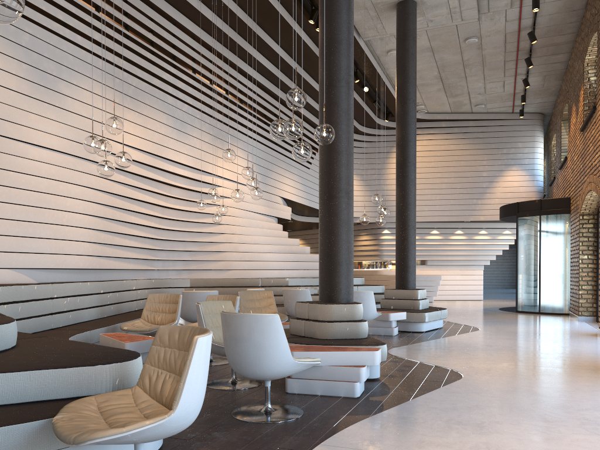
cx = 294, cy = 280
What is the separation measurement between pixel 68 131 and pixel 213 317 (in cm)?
337

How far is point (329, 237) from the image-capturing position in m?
5.44

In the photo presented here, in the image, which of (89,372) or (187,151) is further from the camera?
(187,151)

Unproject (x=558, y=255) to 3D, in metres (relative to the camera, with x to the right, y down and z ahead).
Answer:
(6.25, -0.60, 12.23)

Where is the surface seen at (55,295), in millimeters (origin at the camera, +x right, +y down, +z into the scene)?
(-2789, 165, 6037)

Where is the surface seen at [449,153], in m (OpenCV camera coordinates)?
(5.14, -4.19, 17.04)

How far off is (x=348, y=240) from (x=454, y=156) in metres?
13.0

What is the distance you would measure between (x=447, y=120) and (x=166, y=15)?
36.0ft

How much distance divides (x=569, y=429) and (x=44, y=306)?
5.23 meters

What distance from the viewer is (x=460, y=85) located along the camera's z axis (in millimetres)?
14156

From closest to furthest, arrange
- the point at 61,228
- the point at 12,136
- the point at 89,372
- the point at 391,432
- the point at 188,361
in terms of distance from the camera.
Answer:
the point at 188,361 → the point at 89,372 → the point at 391,432 → the point at 12,136 → the point at 61,228

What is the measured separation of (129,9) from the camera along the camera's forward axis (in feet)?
25.1

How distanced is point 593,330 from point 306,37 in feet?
25.9

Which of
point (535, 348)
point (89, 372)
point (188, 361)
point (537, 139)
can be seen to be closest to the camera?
point (188, 361)

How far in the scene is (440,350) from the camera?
6.78m

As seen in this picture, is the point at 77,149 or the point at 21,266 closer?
the point at 21,266

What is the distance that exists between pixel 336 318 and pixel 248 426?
201cm

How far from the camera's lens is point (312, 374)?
4.40 metres

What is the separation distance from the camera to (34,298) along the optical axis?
5.58 metres

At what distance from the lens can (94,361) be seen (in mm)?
2825

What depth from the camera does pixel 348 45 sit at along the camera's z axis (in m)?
5.42

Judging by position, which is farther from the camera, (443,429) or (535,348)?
(535,348)

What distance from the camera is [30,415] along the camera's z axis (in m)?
2.43
